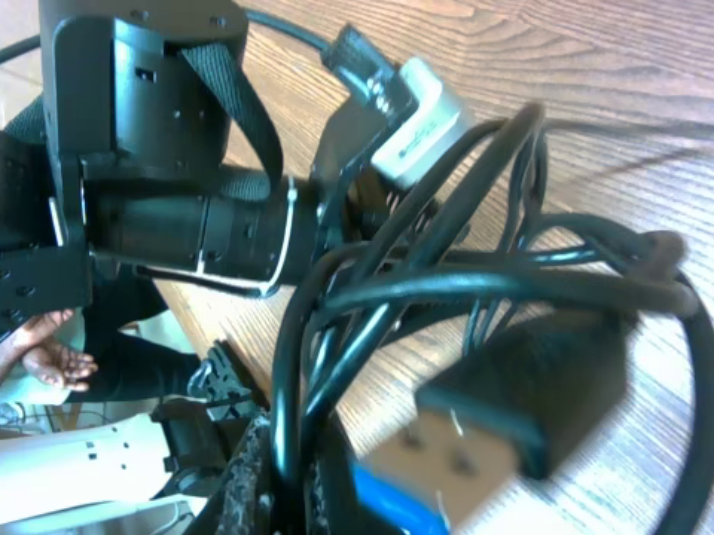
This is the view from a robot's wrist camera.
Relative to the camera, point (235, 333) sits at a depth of 64 cm.
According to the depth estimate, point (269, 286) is 24 cm from the camera.
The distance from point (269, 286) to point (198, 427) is 28 cm.
